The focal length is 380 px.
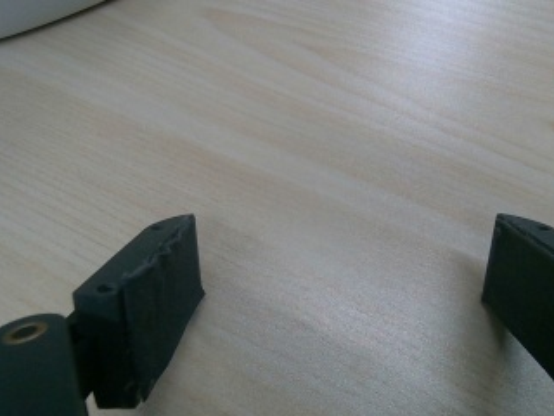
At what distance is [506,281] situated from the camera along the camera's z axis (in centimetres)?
7.6

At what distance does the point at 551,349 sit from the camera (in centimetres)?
6.4

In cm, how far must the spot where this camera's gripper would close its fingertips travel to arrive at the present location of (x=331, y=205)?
0.9

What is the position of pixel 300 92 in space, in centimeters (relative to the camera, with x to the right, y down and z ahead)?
(0.9, -4.3, 13.9)

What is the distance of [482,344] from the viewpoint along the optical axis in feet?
0.306

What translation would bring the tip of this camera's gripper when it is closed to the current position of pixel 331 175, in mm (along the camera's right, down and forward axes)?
(0, -17, 10)

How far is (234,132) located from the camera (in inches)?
5.21

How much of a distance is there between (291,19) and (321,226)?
98mm

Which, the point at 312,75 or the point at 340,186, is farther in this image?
the point at 312,75

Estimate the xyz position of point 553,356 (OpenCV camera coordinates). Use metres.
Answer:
(0.050, 0.027, 0.064)

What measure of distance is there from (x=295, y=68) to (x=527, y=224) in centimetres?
10.2

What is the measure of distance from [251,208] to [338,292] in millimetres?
37

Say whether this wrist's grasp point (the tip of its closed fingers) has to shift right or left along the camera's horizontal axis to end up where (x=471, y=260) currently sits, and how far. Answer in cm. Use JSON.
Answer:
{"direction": "right", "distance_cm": 3.8}

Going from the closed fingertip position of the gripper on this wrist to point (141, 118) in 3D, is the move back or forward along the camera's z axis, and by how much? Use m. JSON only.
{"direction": "forward", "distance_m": 0.027}

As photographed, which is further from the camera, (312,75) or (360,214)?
(312,75)

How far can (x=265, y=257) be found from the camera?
11.0cm

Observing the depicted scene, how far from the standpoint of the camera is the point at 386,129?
128 mm

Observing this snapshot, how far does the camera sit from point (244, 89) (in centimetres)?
14.2

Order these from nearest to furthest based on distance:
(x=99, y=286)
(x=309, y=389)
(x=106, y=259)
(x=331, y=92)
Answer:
(x=99, y=286) → (x=309, y=389) → (x=106, y=259) → (x=331, y=92)

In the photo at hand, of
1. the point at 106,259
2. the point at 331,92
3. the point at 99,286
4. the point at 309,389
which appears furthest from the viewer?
the point at 331,92

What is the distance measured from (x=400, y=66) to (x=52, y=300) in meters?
0.140

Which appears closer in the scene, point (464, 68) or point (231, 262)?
point (231, 262)

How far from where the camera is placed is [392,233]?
0.110m

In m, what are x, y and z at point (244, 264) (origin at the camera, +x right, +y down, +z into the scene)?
(-0.009, 0.016, 0.109)

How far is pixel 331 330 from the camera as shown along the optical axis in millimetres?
98

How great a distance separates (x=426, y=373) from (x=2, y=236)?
5.01 inches

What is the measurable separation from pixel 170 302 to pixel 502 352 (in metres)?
0.083
